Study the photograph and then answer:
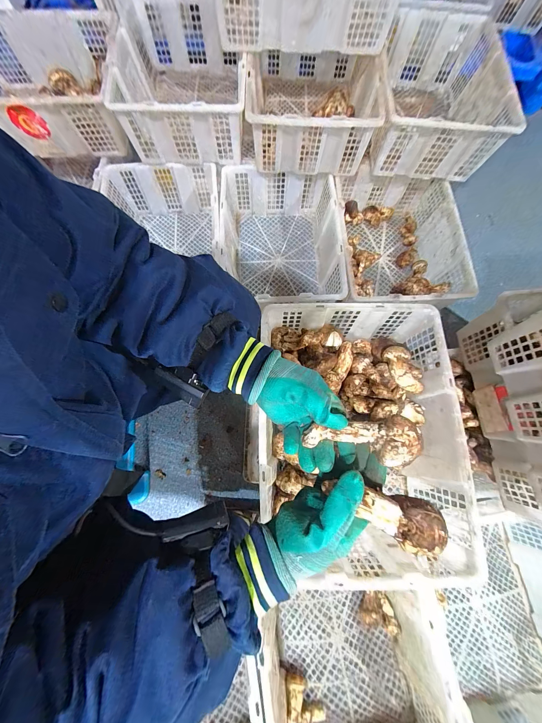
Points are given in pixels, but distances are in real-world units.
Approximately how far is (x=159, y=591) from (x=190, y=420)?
561mm

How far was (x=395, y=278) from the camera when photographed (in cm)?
87.1

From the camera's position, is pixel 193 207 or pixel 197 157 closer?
pixel 197 157

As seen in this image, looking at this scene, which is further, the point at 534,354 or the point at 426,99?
the point at 426,99

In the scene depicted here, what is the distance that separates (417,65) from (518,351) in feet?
3.29

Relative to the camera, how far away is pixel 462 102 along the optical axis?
31.24 inches

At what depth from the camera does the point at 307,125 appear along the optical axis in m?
0.65

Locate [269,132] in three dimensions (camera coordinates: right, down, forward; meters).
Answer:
(-0.004, -0.590, 0.675)

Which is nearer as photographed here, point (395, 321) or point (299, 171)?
point (395, 321)

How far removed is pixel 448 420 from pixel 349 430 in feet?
0.99

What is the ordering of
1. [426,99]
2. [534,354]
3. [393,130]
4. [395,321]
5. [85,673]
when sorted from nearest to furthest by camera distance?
[85,673]
[534,354]
[395,321]
[393,130]
[426,99]

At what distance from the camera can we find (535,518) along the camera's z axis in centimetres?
49.4

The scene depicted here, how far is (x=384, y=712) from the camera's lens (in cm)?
59.1

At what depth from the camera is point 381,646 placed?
63.0 cm

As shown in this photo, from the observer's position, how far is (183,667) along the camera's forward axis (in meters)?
0.20

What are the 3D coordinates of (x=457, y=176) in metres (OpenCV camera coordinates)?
(0.547, -0.545, 0.771)

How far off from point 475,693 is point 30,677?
94.7cm

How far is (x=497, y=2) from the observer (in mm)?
915

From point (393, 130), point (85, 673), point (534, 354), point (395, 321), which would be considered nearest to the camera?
point (85, 673)

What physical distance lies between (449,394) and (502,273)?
710 mm

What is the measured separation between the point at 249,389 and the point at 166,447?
56.3 cm

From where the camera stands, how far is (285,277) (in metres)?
0.88

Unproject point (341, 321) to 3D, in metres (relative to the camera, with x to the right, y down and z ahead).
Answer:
(0.154, -0.087, 0.565)
